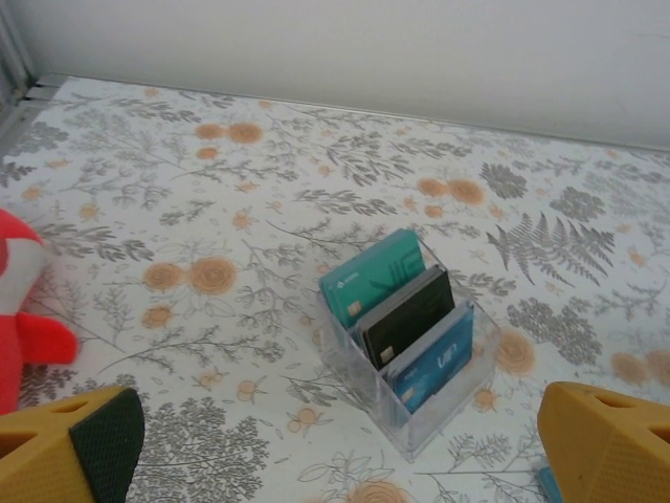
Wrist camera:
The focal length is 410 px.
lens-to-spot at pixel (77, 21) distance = 52.0 centimeters
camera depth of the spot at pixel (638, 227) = 47.0 centimeters
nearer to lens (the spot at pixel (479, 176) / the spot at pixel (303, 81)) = the spot at pixel (479, 176)
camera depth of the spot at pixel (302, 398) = 30.0 centimeters
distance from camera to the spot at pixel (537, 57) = 54.0 centimeters
